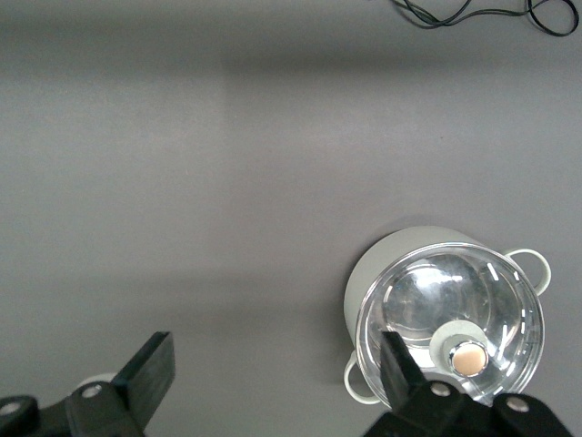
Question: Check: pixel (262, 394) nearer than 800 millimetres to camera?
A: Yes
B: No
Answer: A

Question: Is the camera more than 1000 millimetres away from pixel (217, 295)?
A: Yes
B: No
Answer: B

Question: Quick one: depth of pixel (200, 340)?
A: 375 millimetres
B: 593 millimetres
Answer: B

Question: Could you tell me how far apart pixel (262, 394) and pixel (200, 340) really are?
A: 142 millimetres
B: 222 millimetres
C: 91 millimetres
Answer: A

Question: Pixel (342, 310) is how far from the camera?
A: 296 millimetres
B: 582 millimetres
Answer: B

